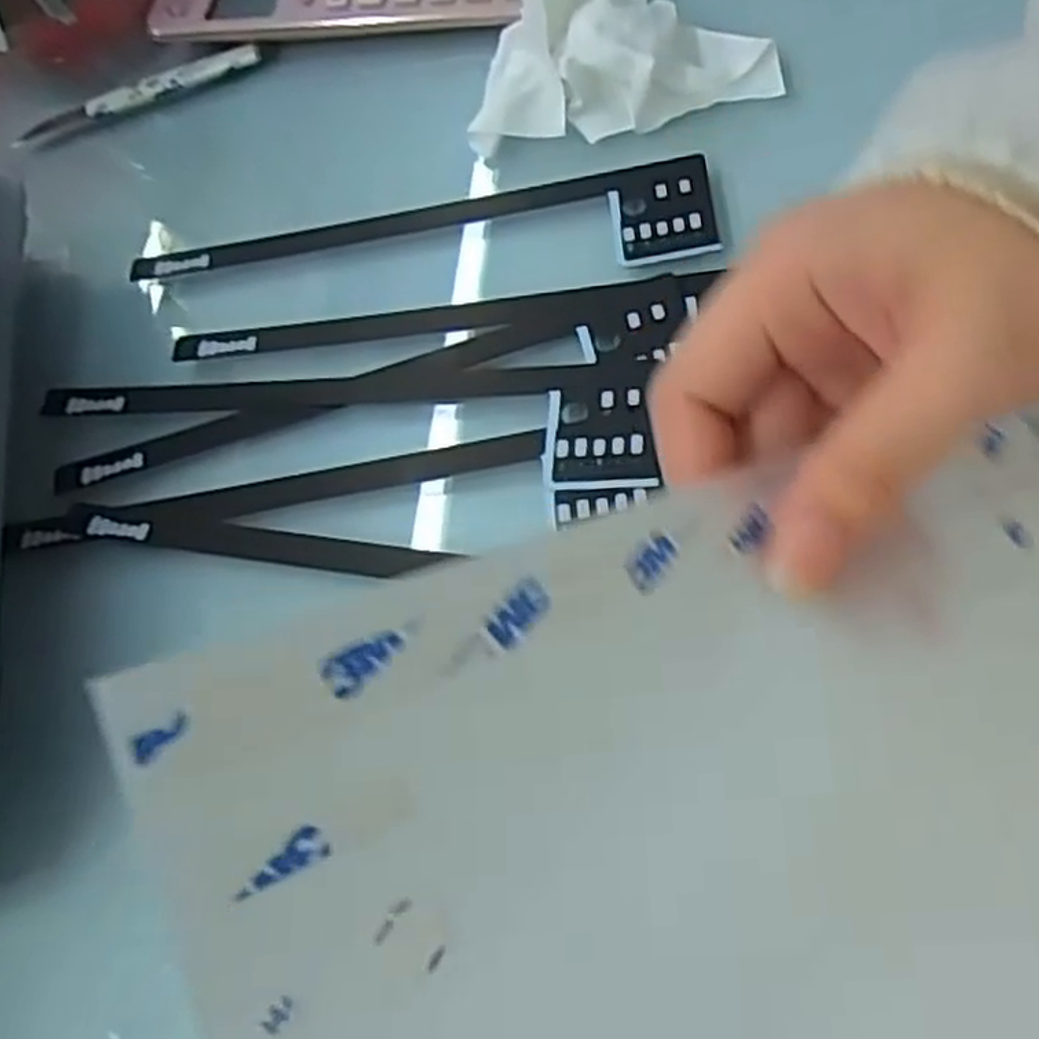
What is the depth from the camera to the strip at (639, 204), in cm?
36.0
